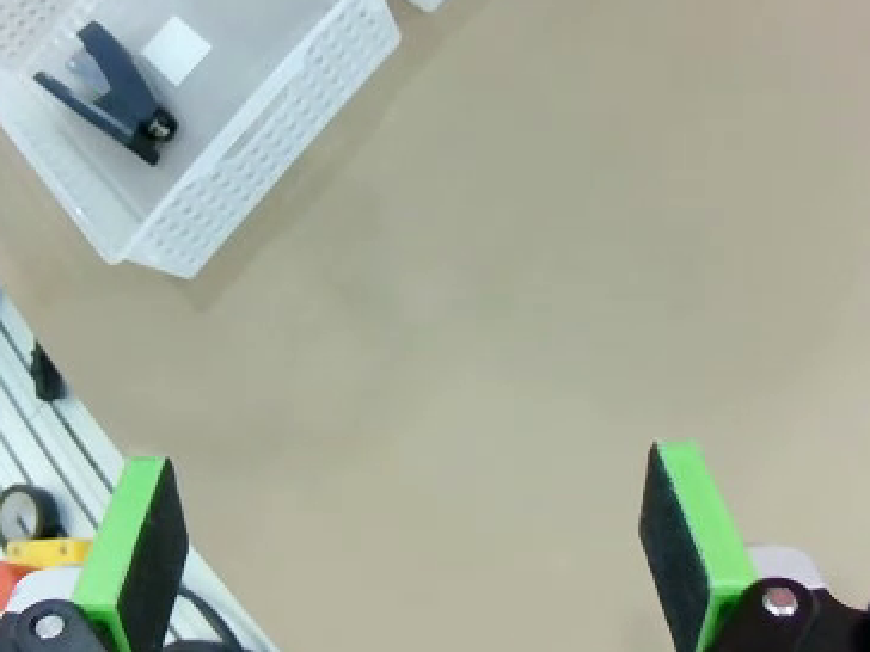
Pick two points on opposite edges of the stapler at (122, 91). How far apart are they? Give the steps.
Physical size ≈ 4.7 cm
Edges: (91, 123), (142, 72)
Size in pixels = √((142 − 91)² + (123 − 72)²) = 72 px
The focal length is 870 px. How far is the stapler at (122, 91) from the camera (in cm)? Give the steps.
Distance from the camera = focal length × physical size ÷ size in pixels = 870 × 4.7 ÷ 72 = 56.8 cm
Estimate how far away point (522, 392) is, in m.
0.414
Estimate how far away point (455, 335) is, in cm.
43.5
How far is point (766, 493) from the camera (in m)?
0.357
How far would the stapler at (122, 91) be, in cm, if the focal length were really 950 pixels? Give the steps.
Distance from the camera = focal length × physical size ÷ size in pixels = 950 × 4.7 ÷ 72 = 62.0 cm
